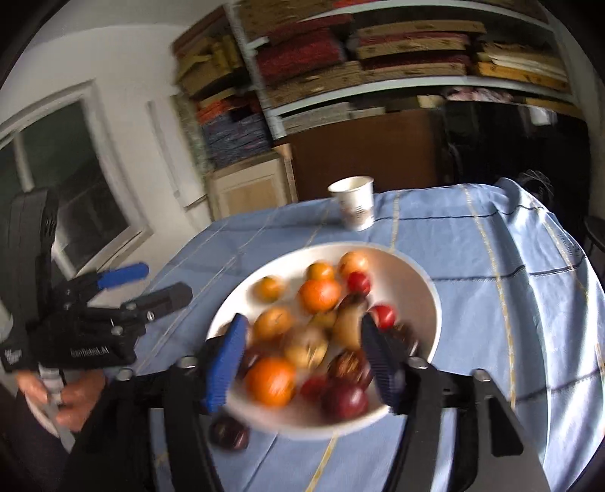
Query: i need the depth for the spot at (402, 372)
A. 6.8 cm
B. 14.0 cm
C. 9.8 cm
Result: A
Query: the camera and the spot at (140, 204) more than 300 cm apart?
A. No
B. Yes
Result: A
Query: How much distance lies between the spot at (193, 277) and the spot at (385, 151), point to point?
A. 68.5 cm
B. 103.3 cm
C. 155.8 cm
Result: B
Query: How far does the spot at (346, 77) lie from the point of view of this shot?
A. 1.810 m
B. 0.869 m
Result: B
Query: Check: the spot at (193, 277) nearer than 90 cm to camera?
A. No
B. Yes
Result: B
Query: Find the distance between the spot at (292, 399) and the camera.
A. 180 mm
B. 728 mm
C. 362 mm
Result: A
